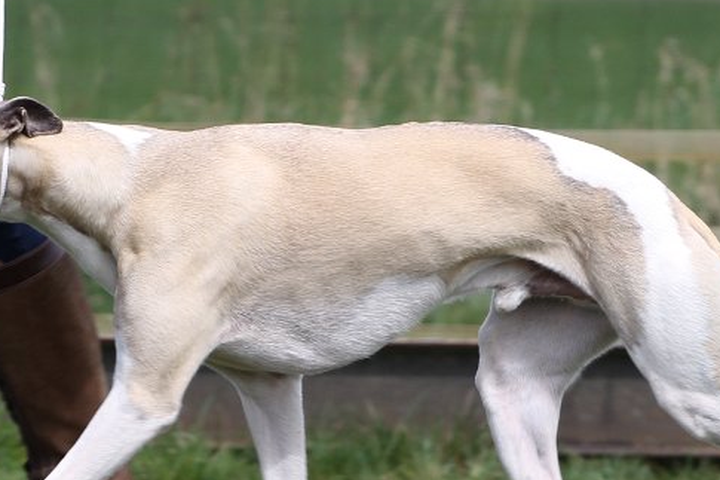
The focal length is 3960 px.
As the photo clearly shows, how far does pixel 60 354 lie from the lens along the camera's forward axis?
8.55 meters

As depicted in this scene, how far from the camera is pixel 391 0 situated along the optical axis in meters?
22.8

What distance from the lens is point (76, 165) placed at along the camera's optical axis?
7.09 meters

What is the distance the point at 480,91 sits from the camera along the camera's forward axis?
46.3 feet

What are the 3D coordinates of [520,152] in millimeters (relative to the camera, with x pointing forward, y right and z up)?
(7157, 289, 158)

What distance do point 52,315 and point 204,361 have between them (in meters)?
1.37

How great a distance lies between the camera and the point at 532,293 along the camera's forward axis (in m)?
7.32

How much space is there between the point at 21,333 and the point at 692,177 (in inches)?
212

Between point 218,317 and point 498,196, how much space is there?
1.79 ft

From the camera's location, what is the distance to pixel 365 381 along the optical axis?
11.1m

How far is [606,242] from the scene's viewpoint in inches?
277

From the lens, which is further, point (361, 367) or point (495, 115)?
point (495, 115)

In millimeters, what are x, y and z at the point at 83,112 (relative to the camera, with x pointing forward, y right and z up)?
(16135, -1127, 521)

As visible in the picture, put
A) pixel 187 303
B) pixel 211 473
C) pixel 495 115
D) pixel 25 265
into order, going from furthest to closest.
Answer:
pixel 495 115 → pixel 211 473 → pixel 25 265 → pixel 187 303

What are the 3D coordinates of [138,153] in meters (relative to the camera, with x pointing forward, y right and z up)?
(7.20, -0.40, 0.16)

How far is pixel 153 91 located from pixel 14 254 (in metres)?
8.41

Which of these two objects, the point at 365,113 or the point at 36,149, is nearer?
the point at 36,149

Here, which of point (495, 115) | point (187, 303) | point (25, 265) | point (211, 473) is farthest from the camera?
point (495, 115)

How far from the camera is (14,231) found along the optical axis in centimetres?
843

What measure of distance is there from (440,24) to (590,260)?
13748 millimetres

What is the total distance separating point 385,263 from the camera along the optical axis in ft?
23.4

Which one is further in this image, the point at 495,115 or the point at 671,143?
the point at 495,115

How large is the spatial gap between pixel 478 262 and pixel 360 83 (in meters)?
7.07
